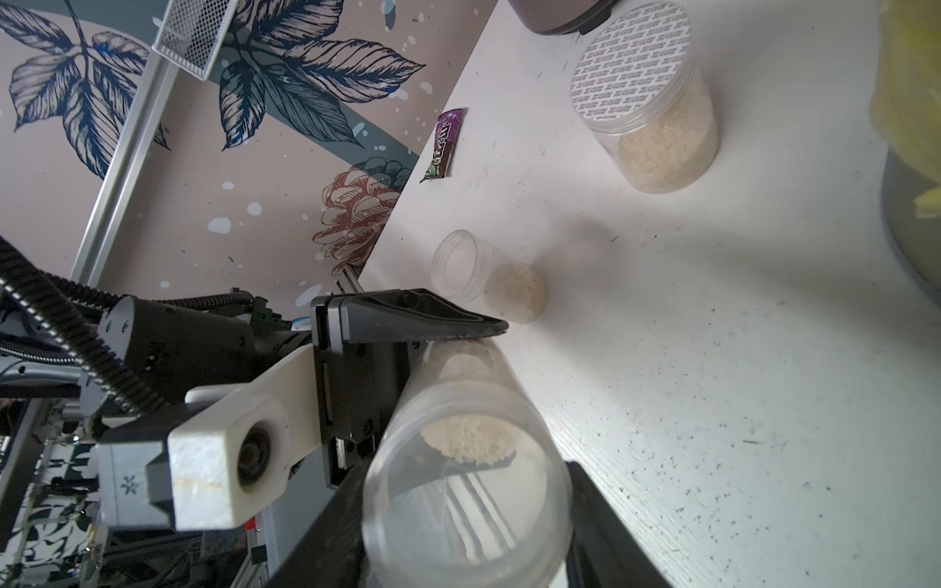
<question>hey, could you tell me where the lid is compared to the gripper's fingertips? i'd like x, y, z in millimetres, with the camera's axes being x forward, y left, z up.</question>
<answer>(139, -114, 201)</answer>
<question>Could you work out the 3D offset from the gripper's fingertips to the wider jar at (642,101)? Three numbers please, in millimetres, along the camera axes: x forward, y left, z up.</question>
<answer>(127, -117, 170)</answer>
